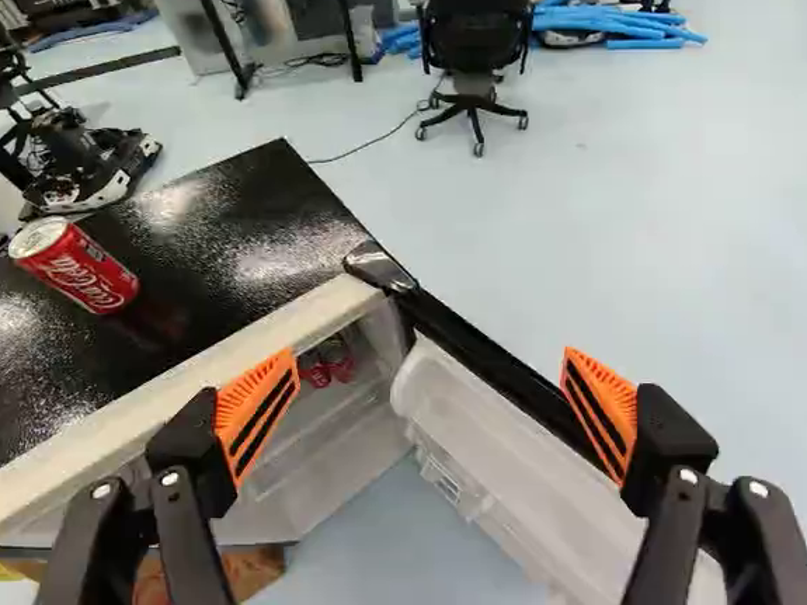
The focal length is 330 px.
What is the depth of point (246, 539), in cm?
64.1
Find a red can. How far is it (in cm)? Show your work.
Location: (76, 264)
Edge pixels: (58, 290), (94, 240)
Span in the image = sqrt((94 - 58)**2 + (290 - 240)**2) = 62 px
Actual span ~ 6.0 cm
Depth = focal length * actual span / span in the image = 330 * 6.0 / 62 = 31.9 cm
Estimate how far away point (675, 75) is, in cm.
230.7
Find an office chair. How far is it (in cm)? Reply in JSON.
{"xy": [473, 18], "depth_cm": 155.7}
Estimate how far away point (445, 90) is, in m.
2.322
